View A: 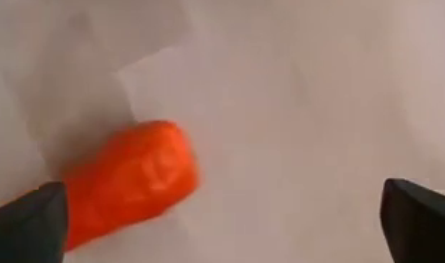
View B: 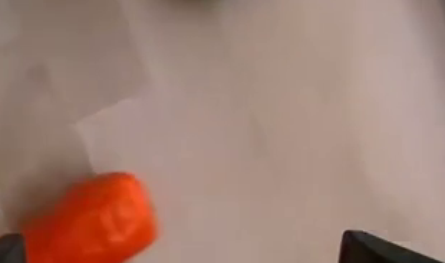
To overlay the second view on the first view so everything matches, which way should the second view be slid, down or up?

up

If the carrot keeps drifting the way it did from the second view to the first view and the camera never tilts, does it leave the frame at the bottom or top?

top

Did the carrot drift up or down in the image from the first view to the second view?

down

